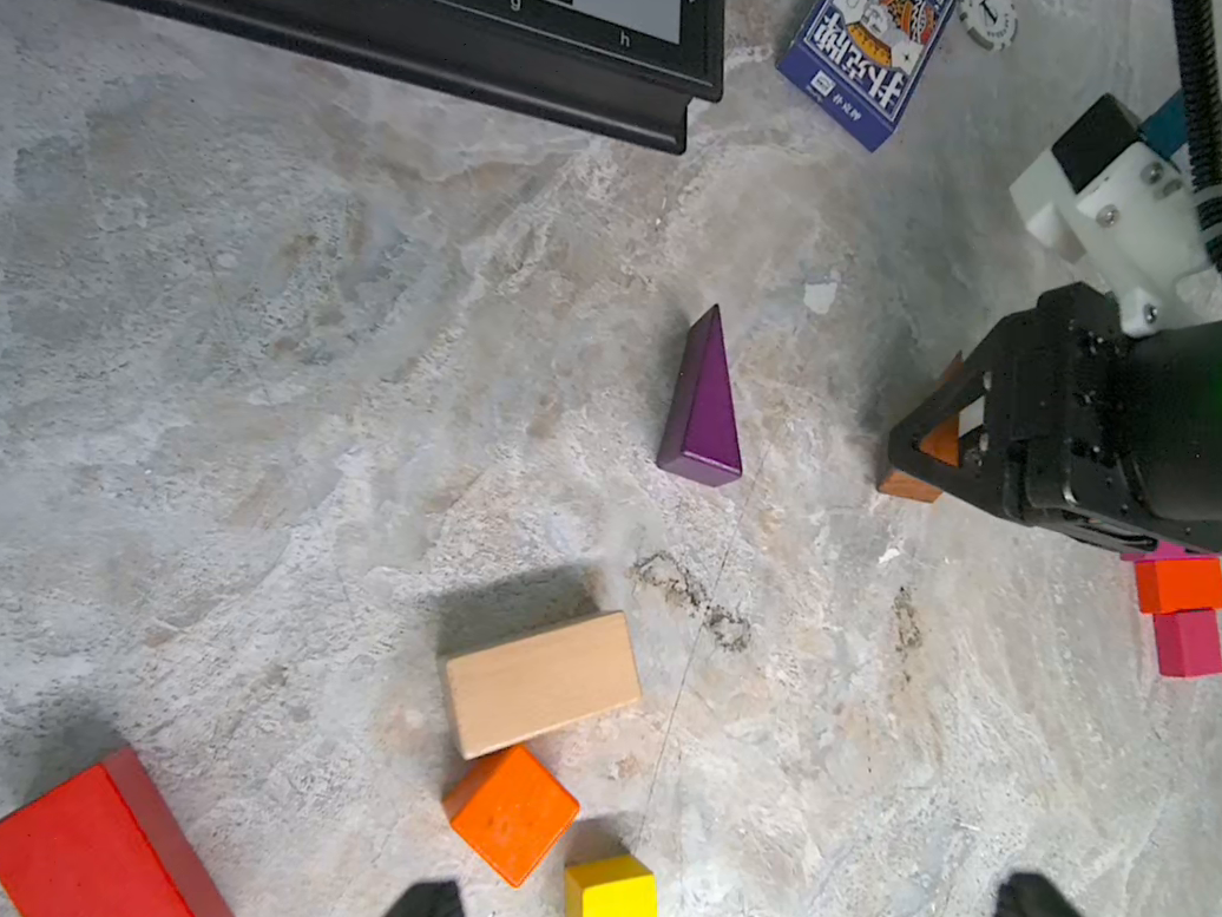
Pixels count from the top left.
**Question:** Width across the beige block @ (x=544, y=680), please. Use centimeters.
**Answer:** 2.8

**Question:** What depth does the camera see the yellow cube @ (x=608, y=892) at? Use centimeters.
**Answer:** 25.4

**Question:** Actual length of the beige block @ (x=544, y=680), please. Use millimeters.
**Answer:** 58

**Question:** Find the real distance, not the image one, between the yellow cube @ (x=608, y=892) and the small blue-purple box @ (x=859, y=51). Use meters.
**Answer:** 0.334

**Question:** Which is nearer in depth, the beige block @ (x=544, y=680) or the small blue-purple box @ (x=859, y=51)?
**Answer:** beige block

